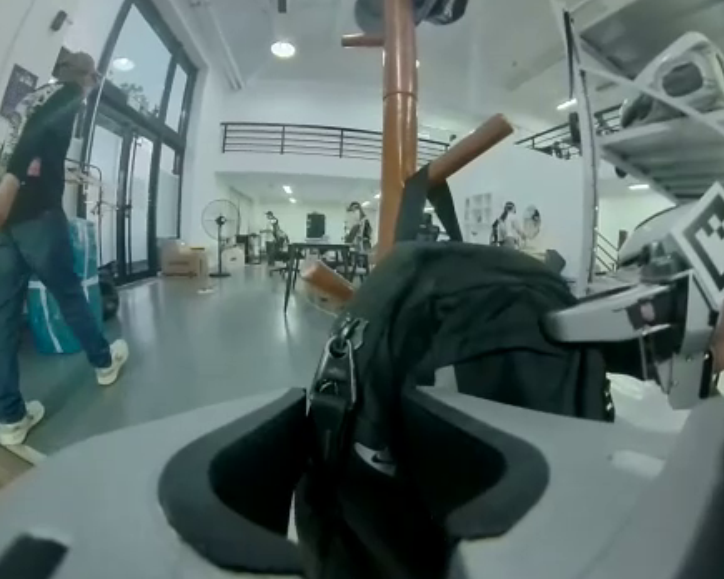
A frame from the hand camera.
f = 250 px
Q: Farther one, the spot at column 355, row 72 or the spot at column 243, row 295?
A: The spot at column 355, row 72.
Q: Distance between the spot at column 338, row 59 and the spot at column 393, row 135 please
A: 6.19 meters.
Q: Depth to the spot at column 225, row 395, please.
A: 1.23 meters.
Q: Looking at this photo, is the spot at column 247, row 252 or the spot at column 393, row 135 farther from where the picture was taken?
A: The spot at column 247, row 252.
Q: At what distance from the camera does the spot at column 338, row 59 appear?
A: 4.11 meters.
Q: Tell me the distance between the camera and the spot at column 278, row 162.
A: 5.22 meters.
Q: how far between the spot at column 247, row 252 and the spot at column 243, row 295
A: 2.60 meters.
